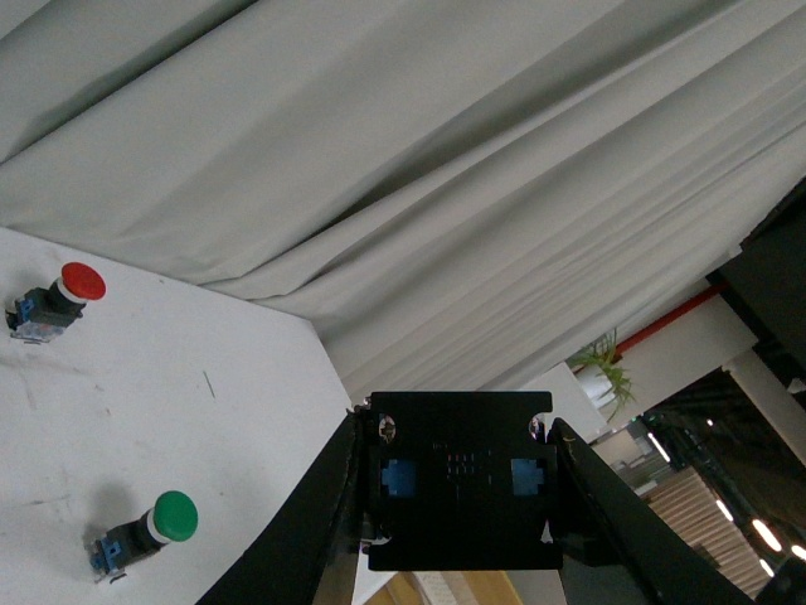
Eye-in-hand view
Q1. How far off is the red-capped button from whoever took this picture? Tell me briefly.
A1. Close to 41.7 centimeters.

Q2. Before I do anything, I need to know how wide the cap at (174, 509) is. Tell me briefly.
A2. Something like 3.2 centimeters.

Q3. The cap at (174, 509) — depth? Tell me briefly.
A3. Roughly 36.7 centimeters from the viewpoint.

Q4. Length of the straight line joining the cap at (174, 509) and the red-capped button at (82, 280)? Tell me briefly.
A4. Close to 20.5 centimeters.

